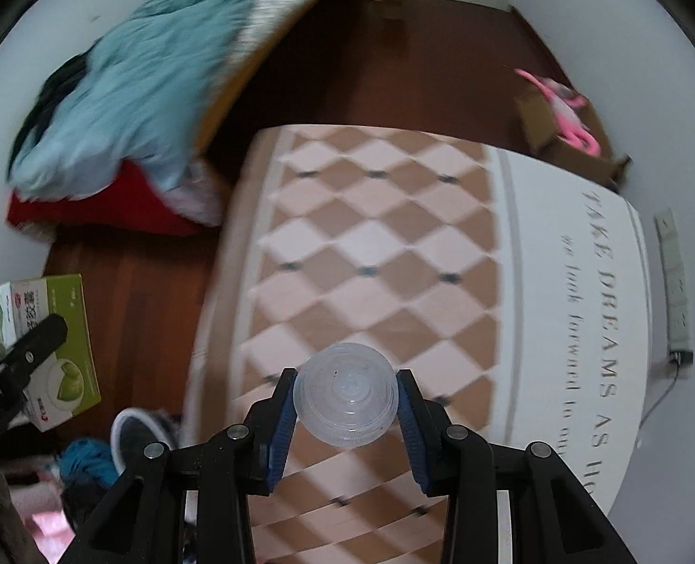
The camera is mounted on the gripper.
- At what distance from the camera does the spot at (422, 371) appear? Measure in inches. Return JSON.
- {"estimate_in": 9.9}
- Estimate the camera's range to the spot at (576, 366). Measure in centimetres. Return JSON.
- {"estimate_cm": 22.5}
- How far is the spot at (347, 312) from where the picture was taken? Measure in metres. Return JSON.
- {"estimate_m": 0.278}
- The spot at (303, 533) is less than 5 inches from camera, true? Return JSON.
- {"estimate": false}
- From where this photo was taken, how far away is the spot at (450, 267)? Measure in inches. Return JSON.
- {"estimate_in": 10.8}
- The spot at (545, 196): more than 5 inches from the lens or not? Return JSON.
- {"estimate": true}
